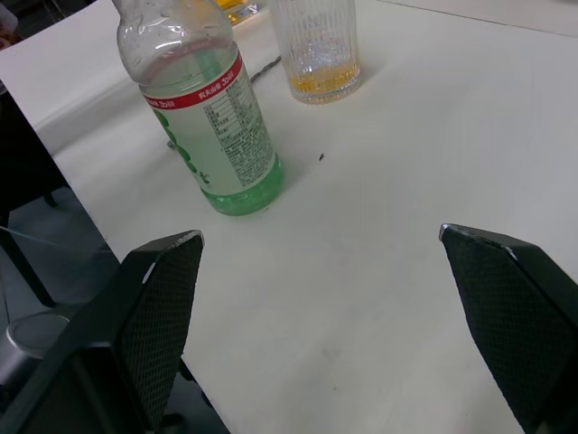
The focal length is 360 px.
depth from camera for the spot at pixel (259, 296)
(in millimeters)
214 mm.

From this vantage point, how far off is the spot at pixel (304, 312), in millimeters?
201 mm.

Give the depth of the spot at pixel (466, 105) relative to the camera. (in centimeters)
27.3 cm.

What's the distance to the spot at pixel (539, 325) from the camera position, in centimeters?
6.4 cm.

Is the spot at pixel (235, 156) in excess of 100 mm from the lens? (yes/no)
Yes.

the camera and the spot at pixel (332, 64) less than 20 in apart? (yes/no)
Yes.

